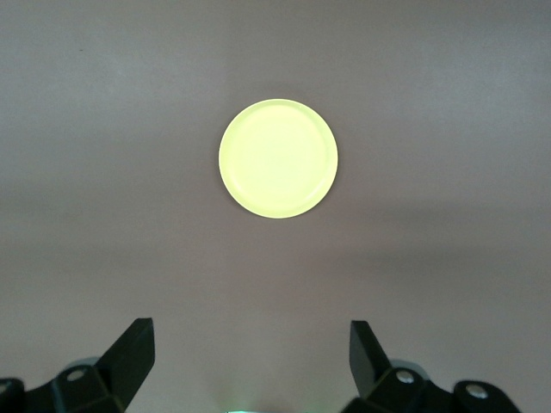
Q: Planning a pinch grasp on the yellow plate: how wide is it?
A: 185 mm
